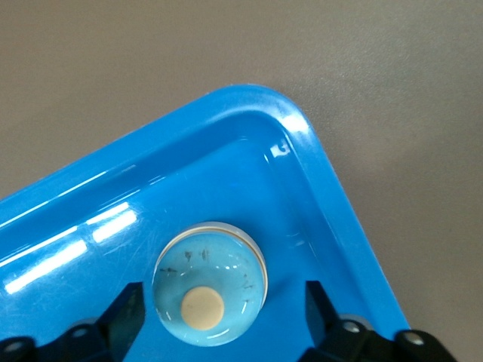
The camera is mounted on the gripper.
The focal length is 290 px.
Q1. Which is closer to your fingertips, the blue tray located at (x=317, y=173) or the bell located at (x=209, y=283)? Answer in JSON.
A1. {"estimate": "bell"}

